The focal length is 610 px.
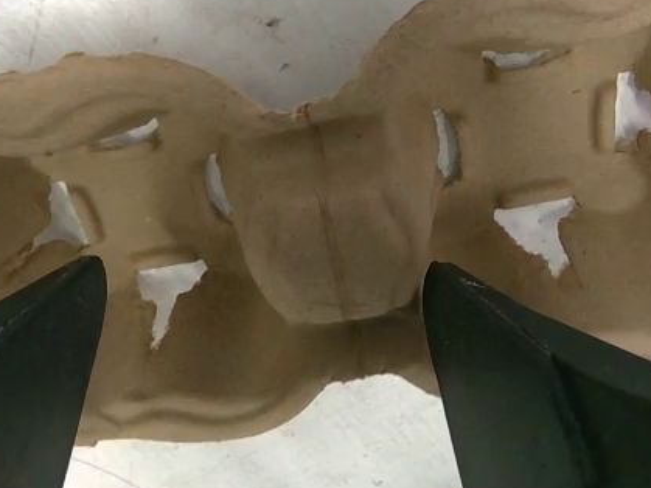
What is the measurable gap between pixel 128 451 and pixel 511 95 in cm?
18.5

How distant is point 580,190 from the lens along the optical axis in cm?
17.2

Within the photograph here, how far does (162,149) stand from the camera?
16.3 centimetres

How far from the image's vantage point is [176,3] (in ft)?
0.468

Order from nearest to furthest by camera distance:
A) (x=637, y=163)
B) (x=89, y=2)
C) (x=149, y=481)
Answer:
(x=89, y=2), (x=637, y=163), (x=149, y=481)

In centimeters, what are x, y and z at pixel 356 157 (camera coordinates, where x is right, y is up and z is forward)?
(0.6, 1.7, 12.0)

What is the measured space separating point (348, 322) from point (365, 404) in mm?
82

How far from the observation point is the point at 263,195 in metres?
0.124

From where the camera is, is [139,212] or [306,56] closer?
[306,56]

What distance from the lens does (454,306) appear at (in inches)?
5.18

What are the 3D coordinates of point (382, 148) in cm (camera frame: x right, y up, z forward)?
(1.1, 1.9, 12.1)

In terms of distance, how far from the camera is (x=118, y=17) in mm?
144

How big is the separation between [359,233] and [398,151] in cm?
1.8

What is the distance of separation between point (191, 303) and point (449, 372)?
7.7 cm

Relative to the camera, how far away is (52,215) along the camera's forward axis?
6.88 inches

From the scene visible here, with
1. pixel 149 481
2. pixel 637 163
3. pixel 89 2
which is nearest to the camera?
pixel 89 2

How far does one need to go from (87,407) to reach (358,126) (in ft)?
0.345

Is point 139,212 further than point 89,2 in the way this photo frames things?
Yes

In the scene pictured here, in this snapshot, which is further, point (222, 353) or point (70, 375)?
point (222, 353)

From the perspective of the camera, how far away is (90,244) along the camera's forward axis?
18.0 centimetres

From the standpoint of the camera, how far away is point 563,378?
86 millimetres

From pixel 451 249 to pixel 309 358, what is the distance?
5.2cm

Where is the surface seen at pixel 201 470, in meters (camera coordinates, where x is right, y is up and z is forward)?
(-0.048, -0.087, 0.239)
